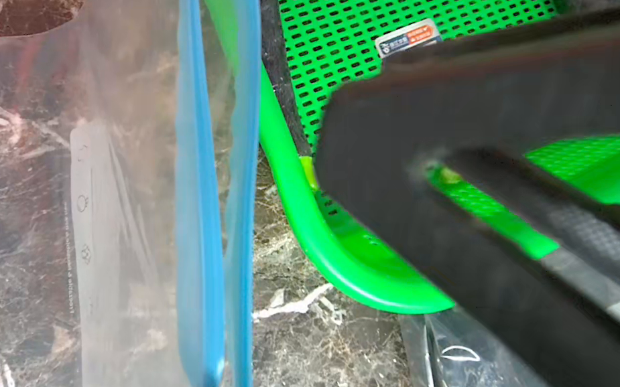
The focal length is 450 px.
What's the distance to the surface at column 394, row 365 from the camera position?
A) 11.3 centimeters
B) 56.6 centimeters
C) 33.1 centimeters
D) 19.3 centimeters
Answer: C) 33.1 centimeters
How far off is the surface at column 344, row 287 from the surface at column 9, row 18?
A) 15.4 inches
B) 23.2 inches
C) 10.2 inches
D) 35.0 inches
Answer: C) 10.2 inches
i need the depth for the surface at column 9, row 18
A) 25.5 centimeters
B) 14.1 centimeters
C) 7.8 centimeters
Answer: A) 25.5 centimeters
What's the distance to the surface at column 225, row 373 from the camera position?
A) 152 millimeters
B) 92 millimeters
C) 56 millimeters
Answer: B) 92 millimeters
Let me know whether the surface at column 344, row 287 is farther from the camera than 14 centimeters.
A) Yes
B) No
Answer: A) Yes
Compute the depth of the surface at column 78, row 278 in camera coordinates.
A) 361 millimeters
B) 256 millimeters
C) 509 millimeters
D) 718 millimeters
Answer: B) 256 millimeters
